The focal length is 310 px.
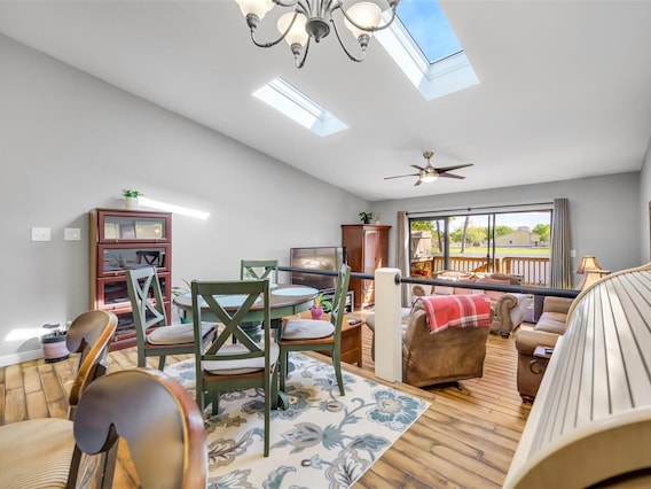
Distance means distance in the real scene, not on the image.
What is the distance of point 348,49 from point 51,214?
11.0 feet

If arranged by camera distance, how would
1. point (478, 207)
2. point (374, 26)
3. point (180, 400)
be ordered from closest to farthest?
point (180, 400) < point (374, 26) < point (478, 207)

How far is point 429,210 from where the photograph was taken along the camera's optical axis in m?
6.59

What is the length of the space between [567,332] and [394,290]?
1497 mm

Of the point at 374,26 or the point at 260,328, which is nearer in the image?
the point at 374,26

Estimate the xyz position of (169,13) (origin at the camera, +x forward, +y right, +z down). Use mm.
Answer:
(2506, -1248, -1853)

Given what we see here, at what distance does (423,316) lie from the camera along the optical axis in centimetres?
259

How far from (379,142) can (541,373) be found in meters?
3.18

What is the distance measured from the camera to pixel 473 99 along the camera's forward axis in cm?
293

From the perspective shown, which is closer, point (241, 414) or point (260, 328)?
point (241, 414)

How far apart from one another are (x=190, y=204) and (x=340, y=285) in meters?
2.88

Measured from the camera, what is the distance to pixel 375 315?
95.0 inches

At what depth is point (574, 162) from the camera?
4.15 metres

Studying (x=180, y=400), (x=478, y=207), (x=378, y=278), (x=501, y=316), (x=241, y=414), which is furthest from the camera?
(x=478, y=207)

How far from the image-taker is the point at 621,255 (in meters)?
4.47

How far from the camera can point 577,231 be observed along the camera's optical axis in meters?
4.88

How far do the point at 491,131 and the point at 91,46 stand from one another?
4.23m

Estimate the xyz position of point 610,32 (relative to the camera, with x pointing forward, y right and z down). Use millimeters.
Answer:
(1960, 1908, -1414)

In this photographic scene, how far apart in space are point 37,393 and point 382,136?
164 inches

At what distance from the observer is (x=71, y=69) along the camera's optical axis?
3395mm

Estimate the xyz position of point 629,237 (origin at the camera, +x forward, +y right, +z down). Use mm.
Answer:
(4397, 4587, -112)

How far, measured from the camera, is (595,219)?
185 inches

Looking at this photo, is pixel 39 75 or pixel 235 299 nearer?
pixel 235 299
